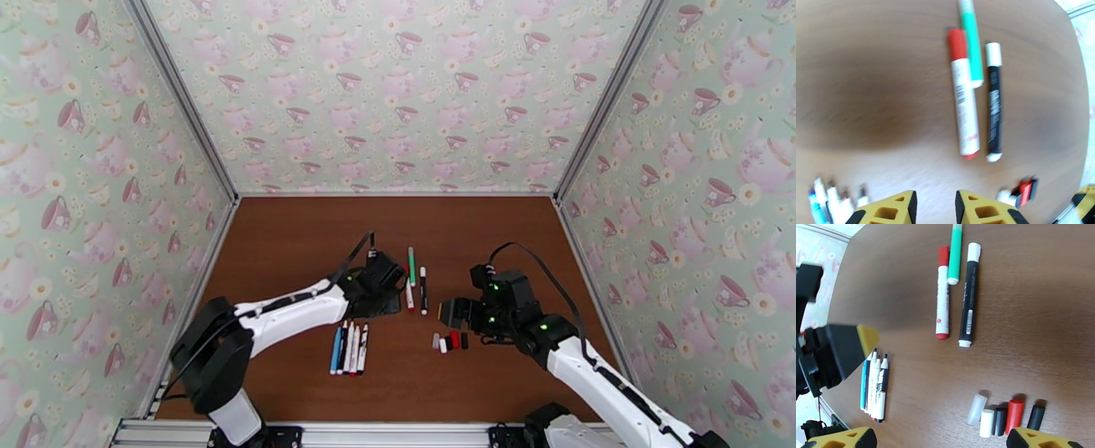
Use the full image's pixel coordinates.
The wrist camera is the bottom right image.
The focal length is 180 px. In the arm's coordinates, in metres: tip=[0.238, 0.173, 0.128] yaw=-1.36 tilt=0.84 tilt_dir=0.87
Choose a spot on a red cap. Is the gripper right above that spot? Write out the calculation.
Red cap: at (943, 256)
Going straight down, the gripper lands at: (1007, 403)
Gap right in the picture ≈ -0.071 m
Gap up in the picture ≈ 0.204 m
Picture right, in the arm's axes = (cos(yaw), sin(yaw)) = (cos(-1.36), sin(-1.36)) = (0.209, -0.978)
Picture up, in the arm's axes = (-sin(yaw), cos(yaw)) = (0.978, 0.209)
Move = gap right × picture right + gap up × picture up = -0.071 × (0.209, -0.978) + 0.204 × (0.978, 0.209) = (0.185, 0.112) m
Target = tip + move = (0.238, 0.173) + (0.185, 0.112) = (0.423, 0.285) m
Distance to move = √(0.185² + 0.112²) = 0.216 m
Lined up (within 0.02 m)? 0.216 ≥ 0.02, so no
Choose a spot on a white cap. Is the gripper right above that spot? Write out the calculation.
White cap: at (974, 252)
Going straight down, the gripper lands at: (1007, 403)
Gap right in the picture ≈ -0.022 m
Gap up in the picture ≈ 0.193 m
Picture right, in the arm's axes = (cos(yaw), sin(yaw)) = (cos(-1.36), sin(-1.36)) = (0.209, -0.978)
Picture up, in the arm's axes = (-sin(yaw), cos(yaw)) = (0.978, 0.209)
Move = gap right × picture right + gap up × picture up = -0.022 × (0.209, -0.978) + 0.193 × (0.978, 0.209) = (0.184, 0.062) m
Target = tip + move = (0.238, 0.173) + (0.184, 0.062) = (0.422, 0.235) m
Distance to move = √(0.184² + 0.062²) = 0.194 m
Lined up (within 0.02 m)? 0.194 ≥ 0.02, so no
